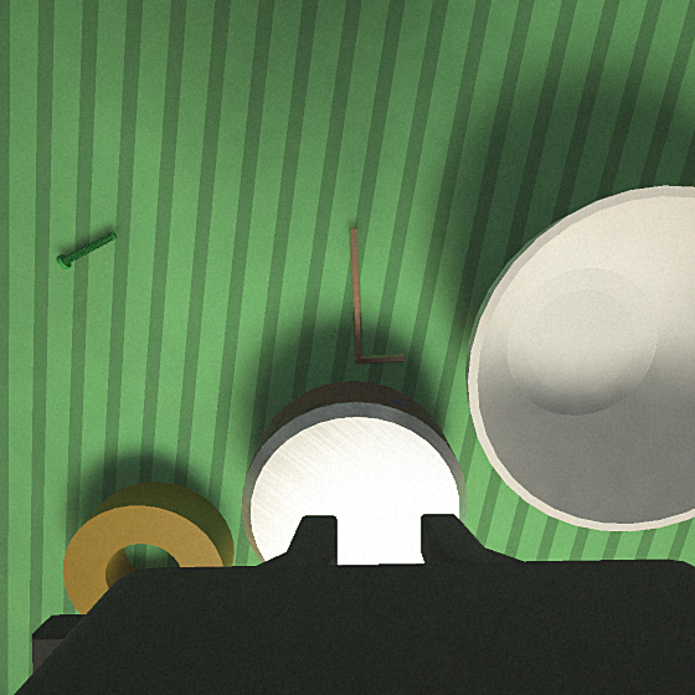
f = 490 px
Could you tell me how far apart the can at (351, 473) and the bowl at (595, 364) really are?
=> 11.0cm
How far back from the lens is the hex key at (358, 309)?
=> 19.5cm
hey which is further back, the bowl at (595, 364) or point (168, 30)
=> the bowl at (595, 364)
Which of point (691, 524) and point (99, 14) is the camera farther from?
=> point (691, 524)
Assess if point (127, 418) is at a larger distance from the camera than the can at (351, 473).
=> yep
